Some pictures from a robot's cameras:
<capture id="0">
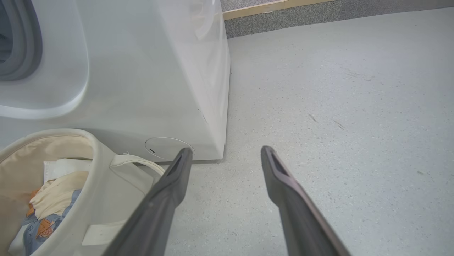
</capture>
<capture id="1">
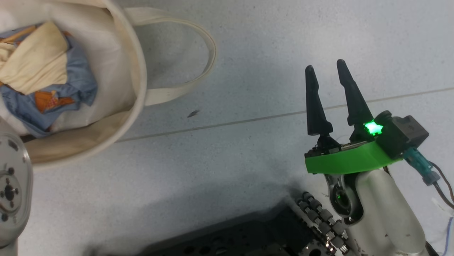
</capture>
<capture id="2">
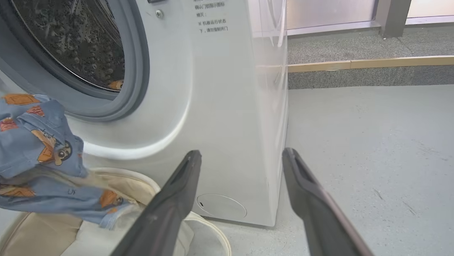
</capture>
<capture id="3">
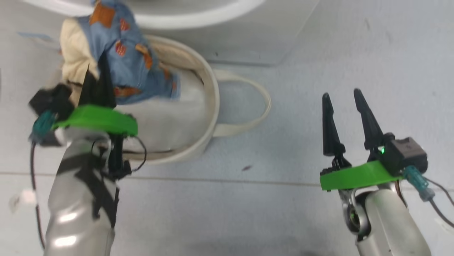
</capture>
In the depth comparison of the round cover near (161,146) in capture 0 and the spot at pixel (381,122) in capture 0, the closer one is the round cover near (161,146) in capture 0.
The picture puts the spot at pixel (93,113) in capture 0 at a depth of 29.3 centimetres.
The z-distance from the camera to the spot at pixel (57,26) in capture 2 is 47.1 centimetres.
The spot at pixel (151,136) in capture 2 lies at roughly 36.6 centimetres from the camera.
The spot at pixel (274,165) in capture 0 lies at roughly 8.7 centimetres from the camera.
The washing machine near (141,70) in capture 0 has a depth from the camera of 21.8 centimetres.
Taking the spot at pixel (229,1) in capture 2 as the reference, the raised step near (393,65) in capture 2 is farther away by 54.6 centimetres.
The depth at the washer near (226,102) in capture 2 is 24.9 centimetres.
